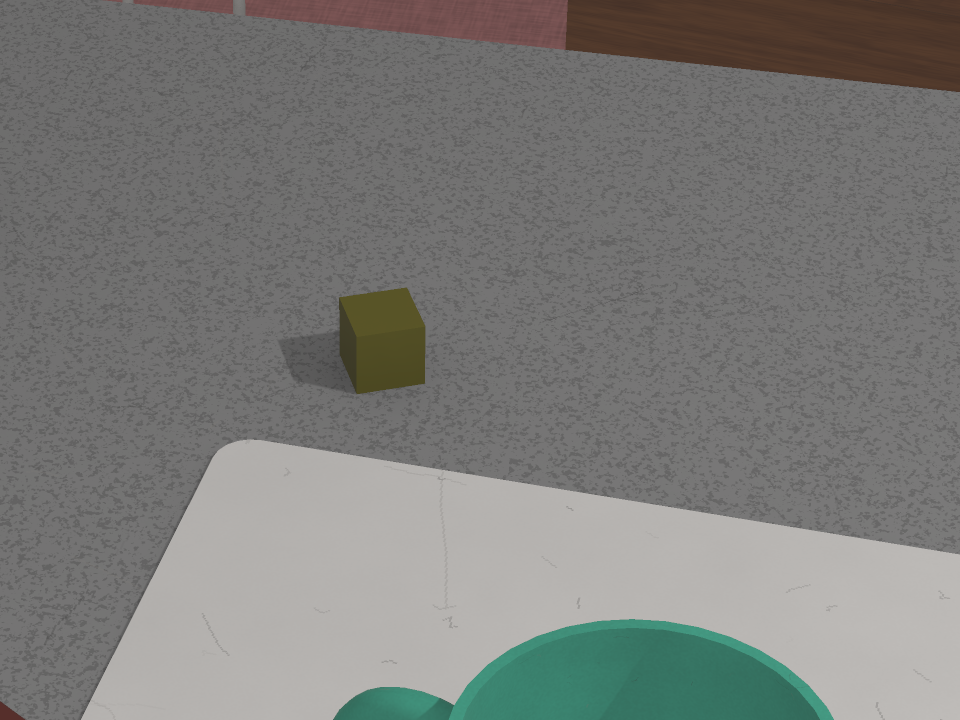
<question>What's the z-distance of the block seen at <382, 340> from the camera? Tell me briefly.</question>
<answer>Somewhere near 832 mm.</answer>
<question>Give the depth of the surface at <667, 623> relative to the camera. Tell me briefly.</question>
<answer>Looks like 629 mm.</answer>
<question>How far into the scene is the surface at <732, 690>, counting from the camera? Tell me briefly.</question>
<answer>It's 630 mm away.</answer>
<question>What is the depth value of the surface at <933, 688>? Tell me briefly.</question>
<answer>739 mm or so.</answer>
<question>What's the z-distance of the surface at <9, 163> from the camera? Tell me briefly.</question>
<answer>It's 942 mm away.</answer>
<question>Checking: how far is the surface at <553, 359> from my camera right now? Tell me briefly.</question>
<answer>Depth: 858 mm.</answer>
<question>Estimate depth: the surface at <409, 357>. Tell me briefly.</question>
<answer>That's 839 mm.</answer>
